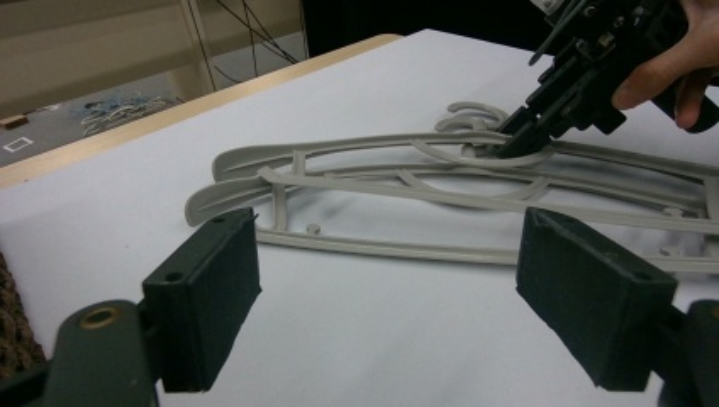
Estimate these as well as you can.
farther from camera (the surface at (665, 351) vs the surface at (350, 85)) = The surface at (350, 85).
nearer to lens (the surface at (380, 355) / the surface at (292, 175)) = The surface at (380, 355).
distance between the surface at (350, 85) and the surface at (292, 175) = 23.0 cm.
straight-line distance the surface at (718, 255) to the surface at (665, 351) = 23.7 cm.
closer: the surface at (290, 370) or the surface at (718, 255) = The surface at (290, 370).
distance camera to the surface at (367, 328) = 20.9 cm.
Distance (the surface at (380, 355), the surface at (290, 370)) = 4.8 cm.
